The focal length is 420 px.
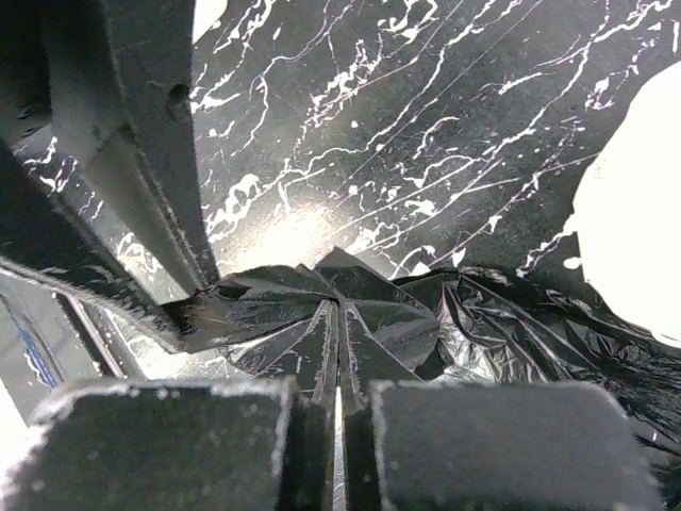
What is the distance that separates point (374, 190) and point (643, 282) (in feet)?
0.577

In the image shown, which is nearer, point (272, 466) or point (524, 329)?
point (272, 466)

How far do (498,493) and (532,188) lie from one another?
0.907 feet

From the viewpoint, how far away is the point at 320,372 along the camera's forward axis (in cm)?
8.6

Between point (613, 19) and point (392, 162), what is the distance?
16.1cm

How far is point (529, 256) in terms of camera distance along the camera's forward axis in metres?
0.275

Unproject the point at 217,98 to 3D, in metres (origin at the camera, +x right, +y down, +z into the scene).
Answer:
(-0.107, -0.137, 0.351)

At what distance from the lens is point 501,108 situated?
279 millimetres

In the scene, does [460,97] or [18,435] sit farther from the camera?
[18,435]

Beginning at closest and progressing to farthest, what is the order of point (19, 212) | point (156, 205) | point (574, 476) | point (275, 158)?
1. point (574, 476)
2. point (19, 212)
3. point (156, 205)
4. point (275, 158)

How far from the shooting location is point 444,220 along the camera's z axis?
29.2 centimetres

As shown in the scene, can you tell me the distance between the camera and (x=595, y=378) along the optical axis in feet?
0.809

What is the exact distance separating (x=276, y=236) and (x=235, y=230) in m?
0.038

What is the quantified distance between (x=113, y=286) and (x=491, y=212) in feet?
0.795

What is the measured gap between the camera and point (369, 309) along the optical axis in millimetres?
160

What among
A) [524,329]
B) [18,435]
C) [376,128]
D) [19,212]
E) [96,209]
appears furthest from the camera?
[18,435]

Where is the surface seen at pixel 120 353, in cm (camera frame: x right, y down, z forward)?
(-21.3, 8.9, 39.3)

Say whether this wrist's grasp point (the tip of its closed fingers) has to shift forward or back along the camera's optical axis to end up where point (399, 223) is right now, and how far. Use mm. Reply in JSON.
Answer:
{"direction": "forward", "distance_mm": 154}

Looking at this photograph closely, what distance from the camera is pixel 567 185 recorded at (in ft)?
0.874

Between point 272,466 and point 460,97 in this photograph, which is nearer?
point 272,466

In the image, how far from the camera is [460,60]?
0.286m

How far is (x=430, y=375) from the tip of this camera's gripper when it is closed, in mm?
167

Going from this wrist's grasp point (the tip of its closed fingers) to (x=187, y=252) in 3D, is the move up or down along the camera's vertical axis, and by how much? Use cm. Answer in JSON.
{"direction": "up", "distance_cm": 2.1}

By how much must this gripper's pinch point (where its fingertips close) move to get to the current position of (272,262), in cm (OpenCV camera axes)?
(-5.6, -1.7, 18.8)

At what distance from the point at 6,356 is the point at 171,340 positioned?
435 millimetres

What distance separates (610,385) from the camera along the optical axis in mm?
242

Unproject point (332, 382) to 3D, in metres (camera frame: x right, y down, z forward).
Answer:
(-0.002, 0.024, 0.082)
